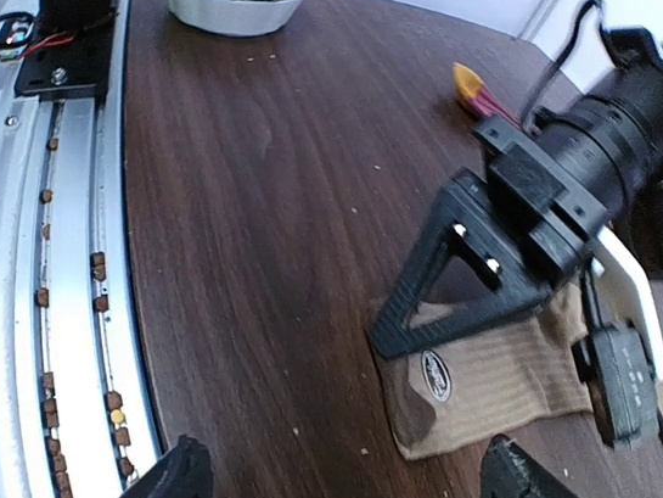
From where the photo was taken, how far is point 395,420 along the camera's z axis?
18.8cm

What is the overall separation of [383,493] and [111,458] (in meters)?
0.119

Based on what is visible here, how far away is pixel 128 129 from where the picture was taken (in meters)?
0.233

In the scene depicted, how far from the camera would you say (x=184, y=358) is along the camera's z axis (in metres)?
0.172

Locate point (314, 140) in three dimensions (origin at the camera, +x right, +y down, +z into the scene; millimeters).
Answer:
(-12, -75, 282)

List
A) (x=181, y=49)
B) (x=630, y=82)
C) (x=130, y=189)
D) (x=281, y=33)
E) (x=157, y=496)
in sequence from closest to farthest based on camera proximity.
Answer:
(x=157, y=496) < (x=630, y=82) < (x=130, y=189) < (x=181, y=49) < (x=281, y=33)

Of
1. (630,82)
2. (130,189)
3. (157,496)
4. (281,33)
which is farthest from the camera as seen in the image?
(281,33)

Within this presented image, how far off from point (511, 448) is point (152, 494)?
77 mm

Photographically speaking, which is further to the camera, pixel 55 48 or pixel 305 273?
pixel 55 48

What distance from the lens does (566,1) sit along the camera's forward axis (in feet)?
2.030

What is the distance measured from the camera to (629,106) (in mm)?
150

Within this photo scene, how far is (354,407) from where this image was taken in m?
0.186

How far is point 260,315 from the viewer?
7.75 inches

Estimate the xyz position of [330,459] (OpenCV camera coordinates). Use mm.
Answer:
(-1, 94, 168)

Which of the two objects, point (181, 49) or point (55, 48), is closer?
point (55, 48)

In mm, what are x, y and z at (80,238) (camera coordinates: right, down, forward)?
(-127, -5, 184)

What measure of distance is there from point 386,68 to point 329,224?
21.9cm

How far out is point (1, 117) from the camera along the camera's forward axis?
19.9 cm

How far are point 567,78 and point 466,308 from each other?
676 millimetres

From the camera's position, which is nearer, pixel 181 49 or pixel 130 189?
pixel 130 189

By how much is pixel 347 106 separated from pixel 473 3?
50.0 cm

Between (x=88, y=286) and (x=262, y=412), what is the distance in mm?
100

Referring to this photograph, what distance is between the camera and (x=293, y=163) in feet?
0.859
